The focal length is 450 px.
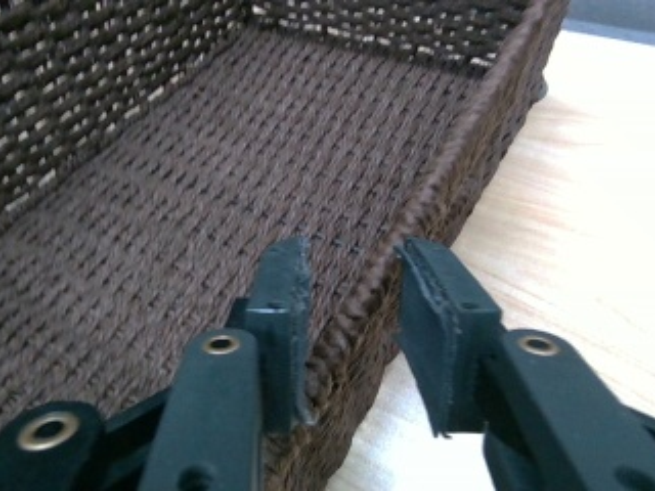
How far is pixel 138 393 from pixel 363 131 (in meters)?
0.207

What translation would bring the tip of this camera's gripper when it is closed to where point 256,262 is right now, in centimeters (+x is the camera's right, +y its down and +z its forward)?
(-4.5, 0.1, 13.4)

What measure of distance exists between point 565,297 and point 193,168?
0.769ft

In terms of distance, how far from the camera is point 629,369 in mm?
208

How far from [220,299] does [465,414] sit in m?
0.177

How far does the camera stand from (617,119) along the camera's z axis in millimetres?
301

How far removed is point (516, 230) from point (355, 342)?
191 millimetres

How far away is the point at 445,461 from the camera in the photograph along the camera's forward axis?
0.192 m

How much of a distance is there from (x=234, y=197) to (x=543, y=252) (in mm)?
183

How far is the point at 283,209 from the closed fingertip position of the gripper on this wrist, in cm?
16.0

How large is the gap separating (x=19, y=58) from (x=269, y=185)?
158 millimetres

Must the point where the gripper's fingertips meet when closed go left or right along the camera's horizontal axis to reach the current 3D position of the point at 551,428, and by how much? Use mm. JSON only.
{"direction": "right", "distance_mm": 21}

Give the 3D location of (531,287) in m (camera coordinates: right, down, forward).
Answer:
(0.107, 0.022, 0.236)

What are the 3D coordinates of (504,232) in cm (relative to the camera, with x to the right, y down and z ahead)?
(10.1, -0.8, 25.7)

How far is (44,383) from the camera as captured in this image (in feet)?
0.710

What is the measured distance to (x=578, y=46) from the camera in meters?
0.349

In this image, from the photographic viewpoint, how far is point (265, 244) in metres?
0.253

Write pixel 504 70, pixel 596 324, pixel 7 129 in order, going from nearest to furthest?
pixel 504 70 < pixel 596 324 < pixel 7 129

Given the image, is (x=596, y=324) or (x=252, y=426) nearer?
(x=252, y=426)

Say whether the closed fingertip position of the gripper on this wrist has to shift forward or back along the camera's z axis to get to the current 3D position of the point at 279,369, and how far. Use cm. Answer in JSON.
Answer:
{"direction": "back", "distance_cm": 3.7}

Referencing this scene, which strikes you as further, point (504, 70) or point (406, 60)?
point (406, 60)

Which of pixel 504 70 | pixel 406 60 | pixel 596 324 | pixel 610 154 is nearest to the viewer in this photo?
pixel 504 70

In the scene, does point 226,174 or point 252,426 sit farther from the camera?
point 226,174

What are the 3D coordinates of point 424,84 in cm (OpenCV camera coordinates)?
(6.9, -11.4, 31.7)

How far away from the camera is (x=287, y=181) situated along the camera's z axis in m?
0.279

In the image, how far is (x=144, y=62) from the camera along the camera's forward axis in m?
0.314

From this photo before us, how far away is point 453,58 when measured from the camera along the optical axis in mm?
316
